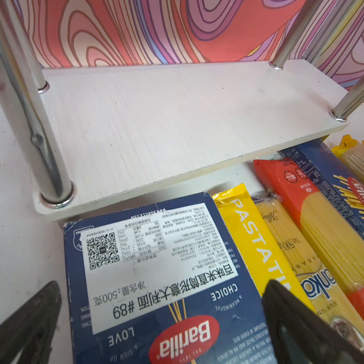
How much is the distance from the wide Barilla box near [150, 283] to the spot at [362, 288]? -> 25.7 cm
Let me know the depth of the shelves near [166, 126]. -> 26.7 cm
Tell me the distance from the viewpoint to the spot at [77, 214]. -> 18.4 cm
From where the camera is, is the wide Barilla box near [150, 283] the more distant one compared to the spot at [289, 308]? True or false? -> true
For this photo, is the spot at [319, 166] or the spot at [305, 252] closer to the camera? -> the spot at [305, 252]
